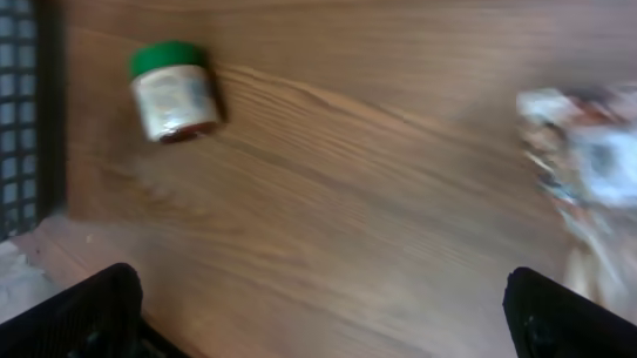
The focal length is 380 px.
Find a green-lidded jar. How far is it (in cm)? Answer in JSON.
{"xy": [170, 82], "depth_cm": 34.1}
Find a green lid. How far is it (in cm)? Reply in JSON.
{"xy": [170, 53], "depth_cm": 35.0}
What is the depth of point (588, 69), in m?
0.233
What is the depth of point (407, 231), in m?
0.307
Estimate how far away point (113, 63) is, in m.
0.475
